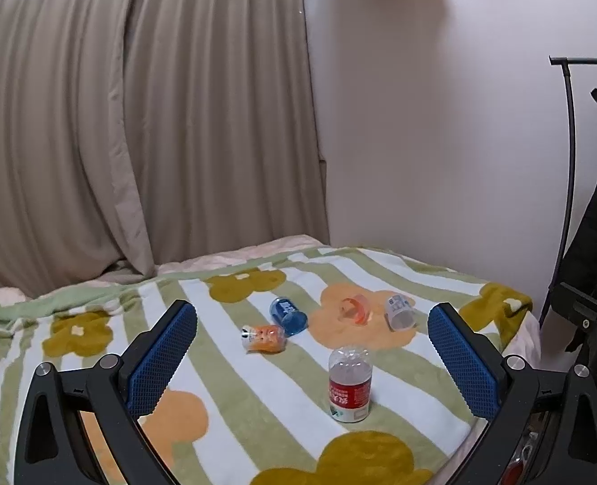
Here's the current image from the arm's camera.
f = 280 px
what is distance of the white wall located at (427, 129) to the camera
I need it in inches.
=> 34.7 in
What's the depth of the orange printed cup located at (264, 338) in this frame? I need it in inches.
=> 22.4 in
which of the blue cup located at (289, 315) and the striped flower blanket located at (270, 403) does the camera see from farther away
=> the blue cup
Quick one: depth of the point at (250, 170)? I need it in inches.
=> 50.5 in
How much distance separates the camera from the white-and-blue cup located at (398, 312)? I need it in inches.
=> 22.4 in
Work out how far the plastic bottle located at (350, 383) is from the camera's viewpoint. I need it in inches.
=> 13.8 in
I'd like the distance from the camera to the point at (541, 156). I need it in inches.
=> 22.4 in
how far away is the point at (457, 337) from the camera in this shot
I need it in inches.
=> 3.3 in
